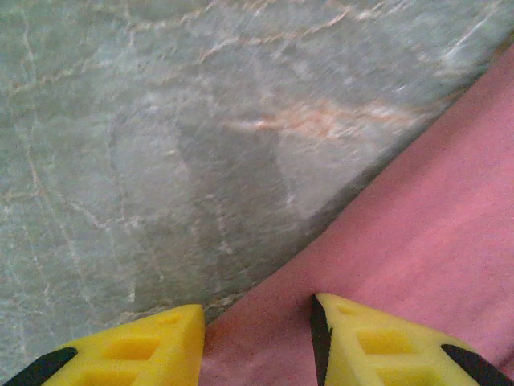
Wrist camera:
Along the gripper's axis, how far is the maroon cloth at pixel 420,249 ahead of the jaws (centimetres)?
0.8 centimetres
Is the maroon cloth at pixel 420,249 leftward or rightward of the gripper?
right
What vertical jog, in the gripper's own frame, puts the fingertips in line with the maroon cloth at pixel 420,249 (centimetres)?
1.6 centimetres up
